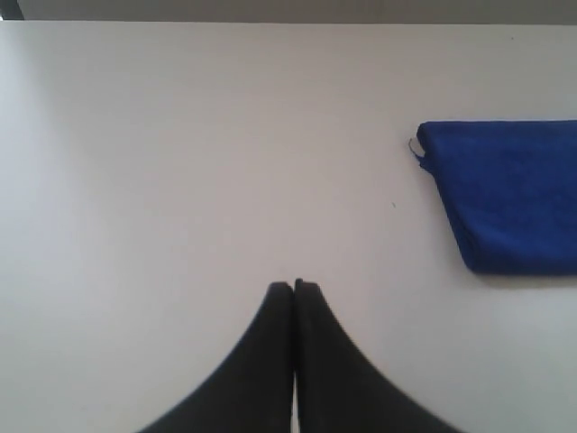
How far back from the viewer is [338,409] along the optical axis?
0.210 ft

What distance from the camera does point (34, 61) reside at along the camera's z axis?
566mm

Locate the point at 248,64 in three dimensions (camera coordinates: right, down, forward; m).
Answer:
(-0.050, -0.173, 0.583)

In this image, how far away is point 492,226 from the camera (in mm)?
372

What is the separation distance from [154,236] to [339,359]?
0.315m

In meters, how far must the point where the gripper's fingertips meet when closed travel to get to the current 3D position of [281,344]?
0.034

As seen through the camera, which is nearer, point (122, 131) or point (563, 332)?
point (563, 332)

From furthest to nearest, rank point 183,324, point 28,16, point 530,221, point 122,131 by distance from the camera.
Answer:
point 28,16 → point 122,131 → point 530,221 → point 183,324

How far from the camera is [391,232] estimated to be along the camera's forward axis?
384 millimetres

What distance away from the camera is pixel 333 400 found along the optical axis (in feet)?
0.217

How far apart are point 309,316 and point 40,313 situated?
291 millimetres

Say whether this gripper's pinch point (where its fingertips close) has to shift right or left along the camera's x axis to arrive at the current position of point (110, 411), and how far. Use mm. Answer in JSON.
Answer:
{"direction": "left", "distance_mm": 109}

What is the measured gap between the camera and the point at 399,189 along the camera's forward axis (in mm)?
422

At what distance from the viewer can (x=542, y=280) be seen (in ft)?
1.160

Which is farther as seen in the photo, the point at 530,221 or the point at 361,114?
the point at 361,114

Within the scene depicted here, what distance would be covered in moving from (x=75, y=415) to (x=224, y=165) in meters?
0.243

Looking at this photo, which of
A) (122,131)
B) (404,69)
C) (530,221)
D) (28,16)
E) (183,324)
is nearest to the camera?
(183,324)

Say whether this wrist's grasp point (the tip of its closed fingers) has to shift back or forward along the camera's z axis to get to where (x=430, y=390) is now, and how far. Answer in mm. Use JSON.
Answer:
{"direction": "forward", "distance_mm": 169}

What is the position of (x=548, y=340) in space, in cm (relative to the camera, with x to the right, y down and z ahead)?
(18.5, 10.2, 31.6)

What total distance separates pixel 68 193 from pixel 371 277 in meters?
0.277

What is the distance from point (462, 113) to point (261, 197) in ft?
0.881

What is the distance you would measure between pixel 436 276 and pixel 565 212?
0.451ft

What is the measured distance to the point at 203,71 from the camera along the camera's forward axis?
56.6cm

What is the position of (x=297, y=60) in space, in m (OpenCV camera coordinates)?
(0.015, -0.182, 0.596)

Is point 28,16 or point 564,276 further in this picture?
point 28,16

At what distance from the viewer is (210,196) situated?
1.335 feet

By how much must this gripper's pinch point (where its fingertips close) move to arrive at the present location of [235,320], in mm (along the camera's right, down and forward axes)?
(-38, 57, 198)
